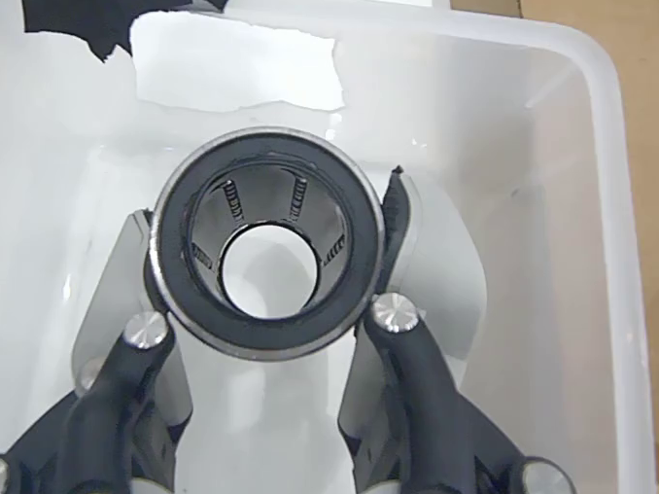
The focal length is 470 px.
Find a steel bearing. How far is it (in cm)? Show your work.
Position in the image: (263, 334)
Edge pixels: (203, 342), (331, 145)
Apparent size = sqrt((331 - 203)**2 + (342 - 145)**2) = 235 px
Actual size ~ 5.2 cm
Depth = focal length * actual size / apparent size = 470 * 5.2 / 235 = 10.4 cm
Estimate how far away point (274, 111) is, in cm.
18.8
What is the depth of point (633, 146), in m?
0.24
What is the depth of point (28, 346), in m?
0.19
